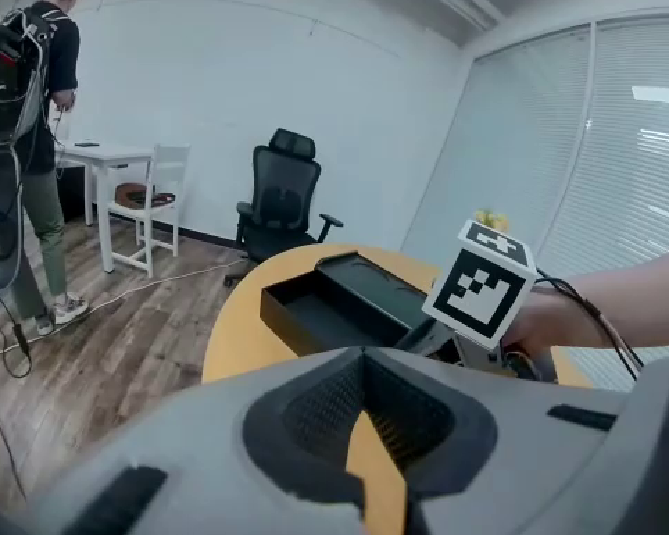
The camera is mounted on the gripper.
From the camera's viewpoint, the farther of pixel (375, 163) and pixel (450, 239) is pixel (375, 163).
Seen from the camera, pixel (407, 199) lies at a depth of 1.81 m.
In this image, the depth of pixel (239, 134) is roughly 1.49 m.
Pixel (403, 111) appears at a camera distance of 1.46 m.
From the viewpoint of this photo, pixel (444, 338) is 0.16 m away.
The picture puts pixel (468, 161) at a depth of 1.19 m.
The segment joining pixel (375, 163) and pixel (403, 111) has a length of 0.53 m.
